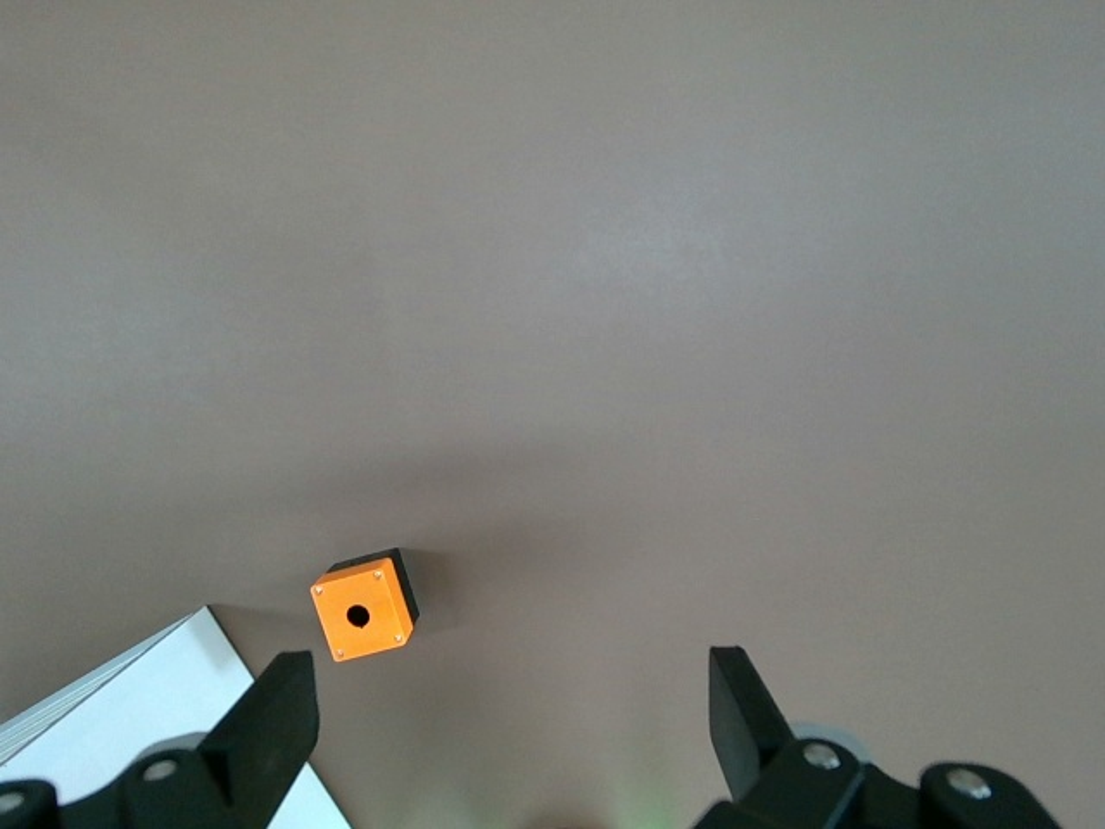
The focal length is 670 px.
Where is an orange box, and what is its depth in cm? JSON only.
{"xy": [366, 608], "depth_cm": 61.9}
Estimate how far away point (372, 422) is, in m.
0.66
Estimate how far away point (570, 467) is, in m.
0.67
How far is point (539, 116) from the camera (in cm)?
62.1
